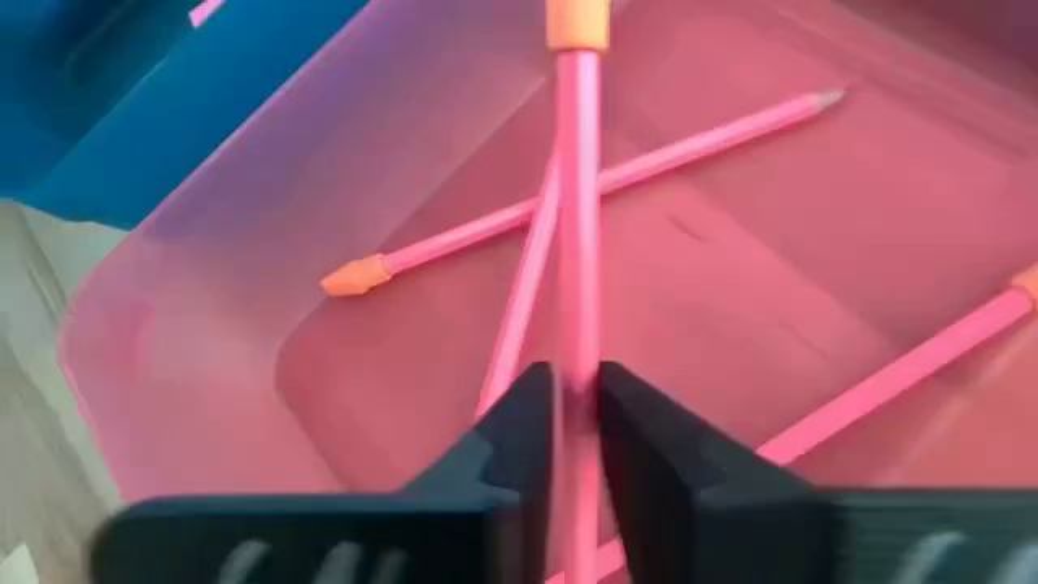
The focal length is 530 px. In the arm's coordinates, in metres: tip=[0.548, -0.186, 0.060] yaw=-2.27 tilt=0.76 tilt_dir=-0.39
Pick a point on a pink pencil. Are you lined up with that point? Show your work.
Pink pencil: at (576, 213)
Where the gripper would land if lowered vertically: (579, 382)
Offset right in the picture: about 0.004 m
Offset up in the picture: about 0.027 m
Picture right, in the arm's axes = (cos(yaw), sin(yaw)) = (cos(-2.27), sin(-2.27)) = (-0.644, -0.765)
Picture up, in the arm's axes = (-sin(yaw), cos(yaw)) = (0.765, -0.644)
Move = offset right * picture right + offset up * picture up = 0.004 * (-0.644, -0.765) + 0.027 * (0.765, -0.644) = (0.018, -0.020) m
Goal = tip + move = (0.548, -0.186) + (0.018, -0.020) = (0.566, -0.206) m
Length of the move = sqrt(0.018^2 + (-0.020)^2) = 0.027 m
Lined up (within 0.02 m)? 0.027 >= 0.02, so no
